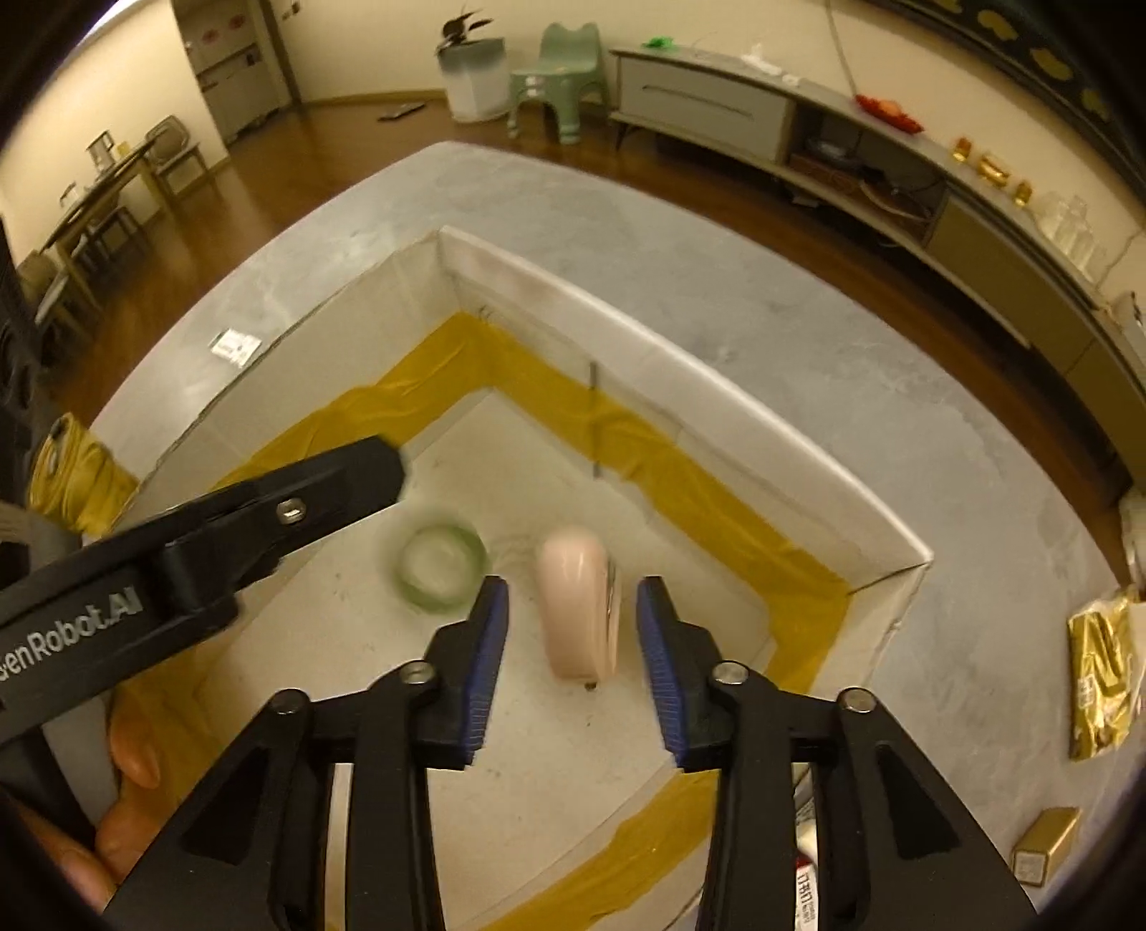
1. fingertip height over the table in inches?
Approximately 3.4 inches.
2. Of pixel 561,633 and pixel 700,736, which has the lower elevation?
Pixel 561,633.
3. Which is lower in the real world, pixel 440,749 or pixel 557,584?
Pixel 557,584.
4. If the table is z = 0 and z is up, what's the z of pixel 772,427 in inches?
Approximately 4.8 inches.
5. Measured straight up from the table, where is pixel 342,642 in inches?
Approximately 0.0 inches.
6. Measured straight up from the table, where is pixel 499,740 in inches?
Approximately 0.0 inches.
